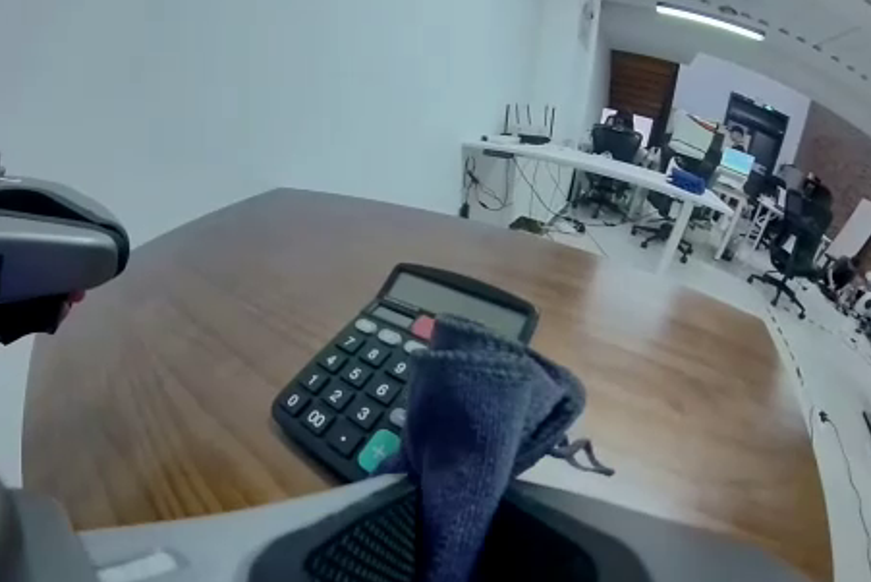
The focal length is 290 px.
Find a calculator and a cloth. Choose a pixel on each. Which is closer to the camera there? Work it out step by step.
Calculator: pixel (344, 408), depth ≈ 15.2 cm
Cloth: pixel (489, 408), depth ≈ 7.8 cm
Depths: 7.8 < 15.2
Closer: cloth
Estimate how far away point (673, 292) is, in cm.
31.1
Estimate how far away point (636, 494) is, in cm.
13.6
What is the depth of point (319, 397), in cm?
15.7
